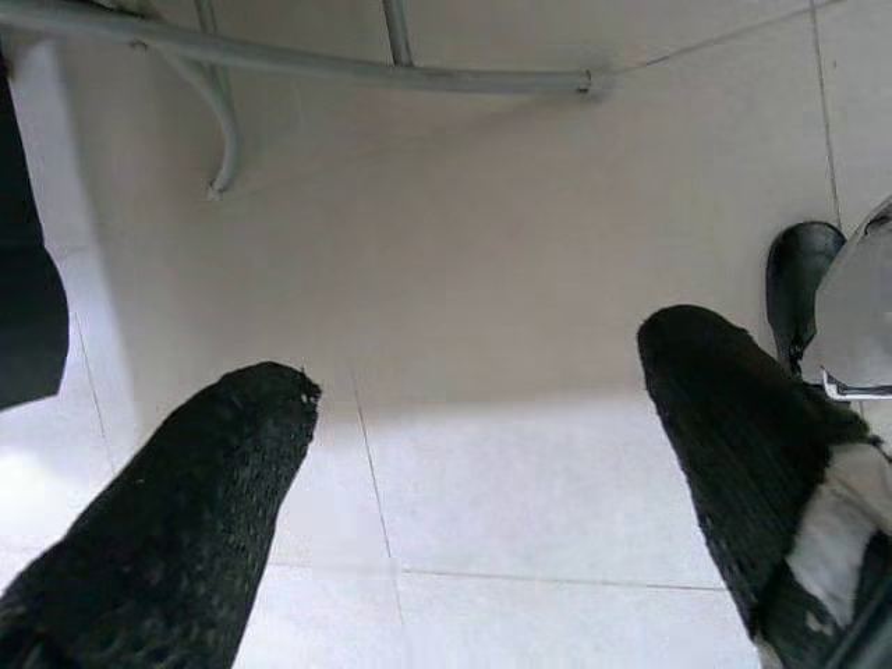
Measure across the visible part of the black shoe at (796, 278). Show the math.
Physical size ≈ 12.4 cm
Edge pixels: (775, 342), (815, 222)
Size in the image = √((815 − 775)² + (342 − 222)²) = 126 px
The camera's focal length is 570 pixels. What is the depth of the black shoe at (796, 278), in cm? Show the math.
Distance from the camera = focal length × physical size / size in the image = 570 × 12.4 / 126 = 56.1 cm
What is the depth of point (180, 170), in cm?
92.5
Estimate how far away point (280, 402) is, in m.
0.09
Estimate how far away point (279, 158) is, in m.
0.85
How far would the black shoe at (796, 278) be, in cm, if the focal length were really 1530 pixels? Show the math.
Distance from the camera = focal length × physical size / size in the image = 1530 × 12.4 / 126 = 150.6 cm
